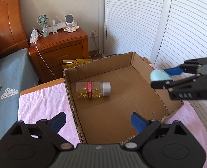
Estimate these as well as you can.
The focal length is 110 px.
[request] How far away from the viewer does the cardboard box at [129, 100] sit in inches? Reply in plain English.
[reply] The estimated depth of the cardboard box at [129, 100] from the camera is 11.8 inches.
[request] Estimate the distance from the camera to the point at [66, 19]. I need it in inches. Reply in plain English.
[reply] Looking through the camera, the point at [66, 19] is about 30.5 inches away.
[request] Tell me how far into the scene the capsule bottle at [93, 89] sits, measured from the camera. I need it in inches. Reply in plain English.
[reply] In this image, the depth of the capsule bottle at [93, 89] is roughly 10.8 inches.
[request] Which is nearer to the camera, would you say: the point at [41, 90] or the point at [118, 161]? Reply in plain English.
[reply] Comparing how far the point at [41, 90] and the point at [118, 161] are from the camera, the nearer is the point at [118, 161].
